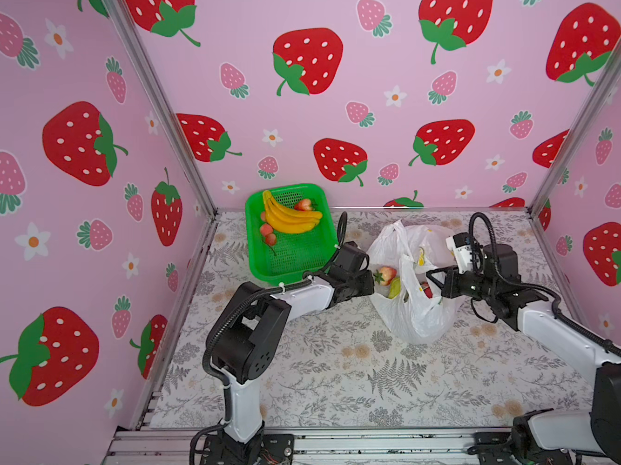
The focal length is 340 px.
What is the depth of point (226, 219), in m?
1.218
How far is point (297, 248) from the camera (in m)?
1.125
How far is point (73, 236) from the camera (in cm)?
67.4
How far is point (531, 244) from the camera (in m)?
1.147
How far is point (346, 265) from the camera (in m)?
0.778
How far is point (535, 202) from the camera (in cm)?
124.0
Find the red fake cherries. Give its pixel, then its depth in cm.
(268, 238), 112.1 cm
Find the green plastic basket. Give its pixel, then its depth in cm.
(290, 234), 114.6 cm
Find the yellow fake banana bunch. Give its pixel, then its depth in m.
(283, 218), 1.167 m
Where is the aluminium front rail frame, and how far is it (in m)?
(145, 464), 0.743 m
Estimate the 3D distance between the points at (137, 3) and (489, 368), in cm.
122.1
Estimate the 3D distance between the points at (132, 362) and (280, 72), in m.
0.840
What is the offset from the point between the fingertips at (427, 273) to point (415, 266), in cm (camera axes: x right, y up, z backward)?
-2.2, 1.7, -3.3
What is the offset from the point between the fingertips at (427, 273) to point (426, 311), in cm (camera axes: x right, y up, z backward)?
-0.8, -8.9, 3.3
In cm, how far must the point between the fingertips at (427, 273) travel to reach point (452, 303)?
10.1
